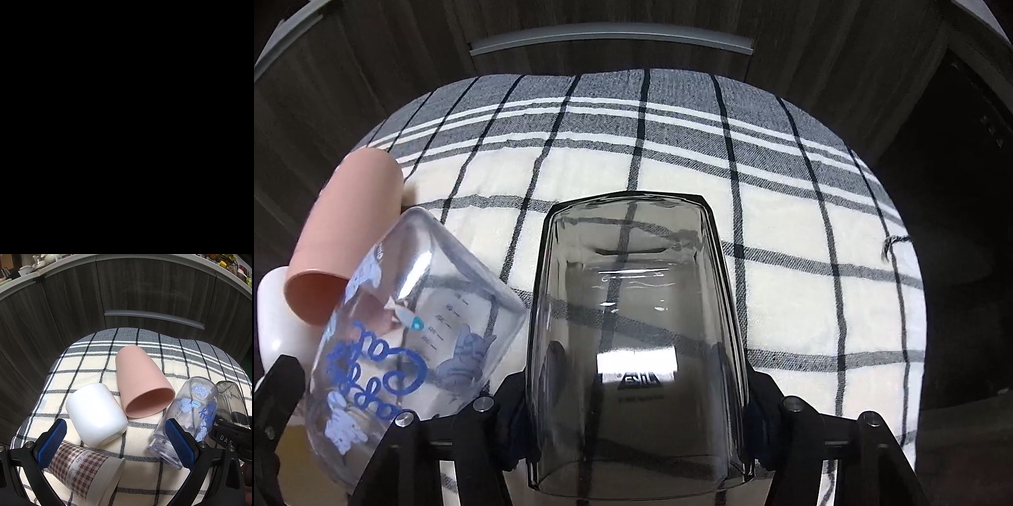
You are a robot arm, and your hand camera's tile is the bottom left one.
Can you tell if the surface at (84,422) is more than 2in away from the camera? Yes.
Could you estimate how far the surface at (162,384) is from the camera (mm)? Roughly 135mm.
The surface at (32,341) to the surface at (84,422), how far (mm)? Roughly 704mm.
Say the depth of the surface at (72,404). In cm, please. Roughly 13.3cm.
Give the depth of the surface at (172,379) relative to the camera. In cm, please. Roughly 22.8cm.
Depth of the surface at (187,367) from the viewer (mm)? Roughly 248mm.
